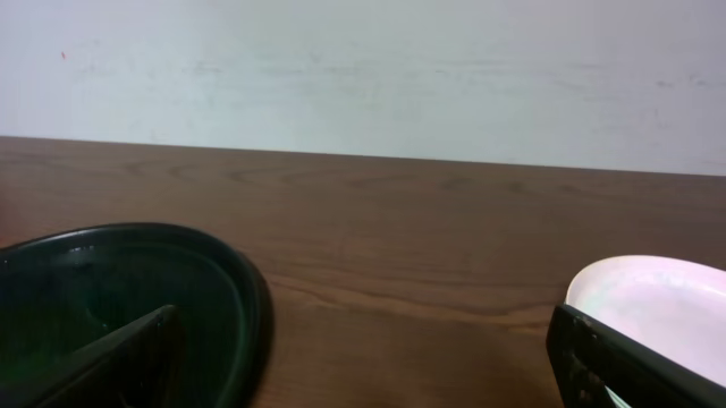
Question: the surface at [374, 193] vs the surface at [532, 298], which is further away
Answer: the surface at [374, 193]

Question: the depth at the surface at [176, 59]? No need to be exact.
Answer: 62 cm

Question: Pick the nearer of the surface at [95, 291] and the surface at [90, 126].
Answer: the surface at [95, 291]

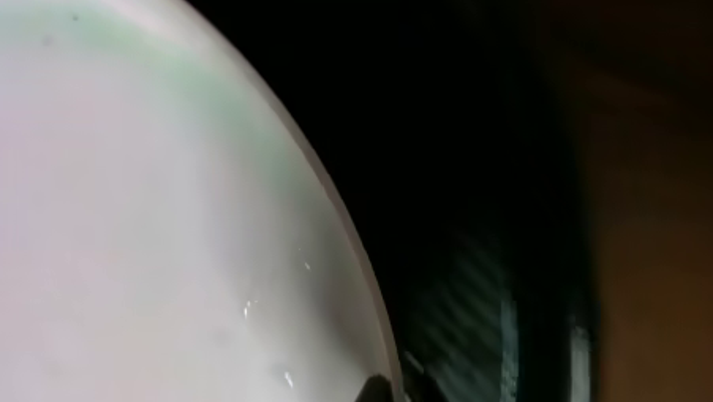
Question: the depth at the surface at [533, 46]? No need to be exact.
Answer: 12 cm

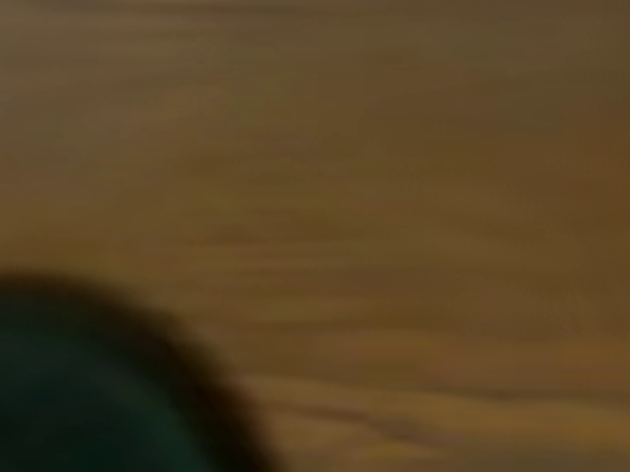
Question: the depth at the surface at [75, 245]? No need to be exact.
Answer: 49 cm

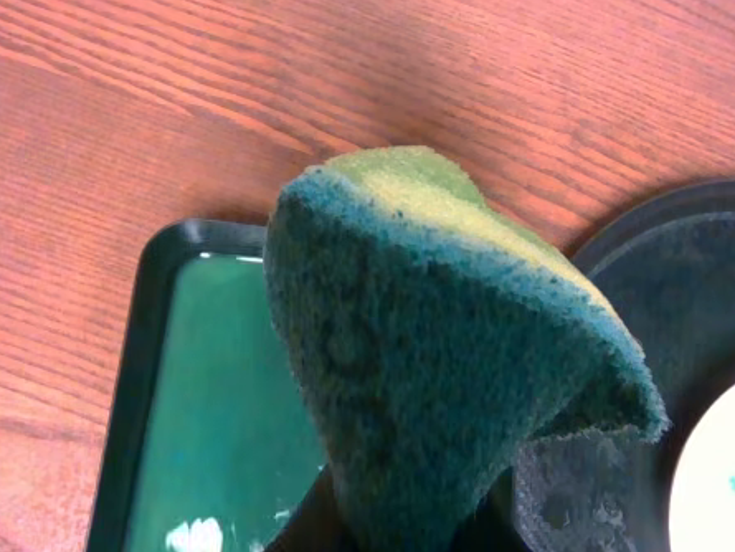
Question: the depth at the surface at [210, 488]? No need to be exact.
Answer: 27 cm

